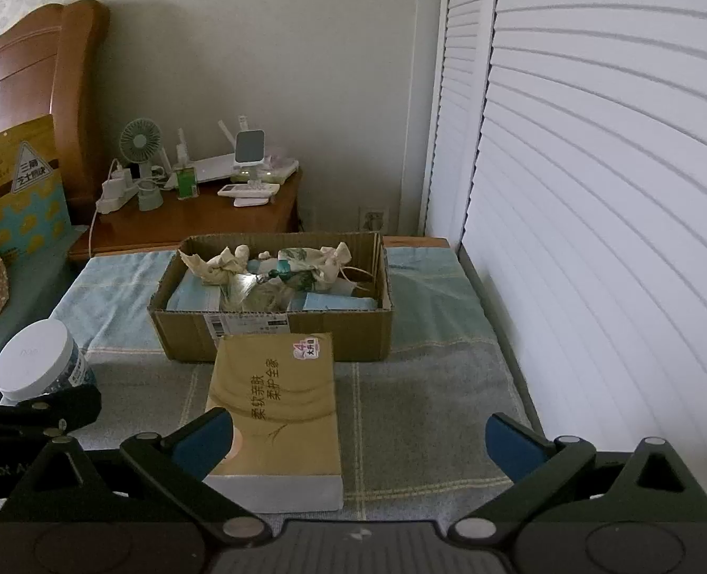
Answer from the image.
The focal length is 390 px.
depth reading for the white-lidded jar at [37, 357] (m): 0.277
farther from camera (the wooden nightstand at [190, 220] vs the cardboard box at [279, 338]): wooden nightstand
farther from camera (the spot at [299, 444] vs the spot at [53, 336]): spot at [53, 336]
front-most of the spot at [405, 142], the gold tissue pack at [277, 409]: gold tissue pack at [277, 409]
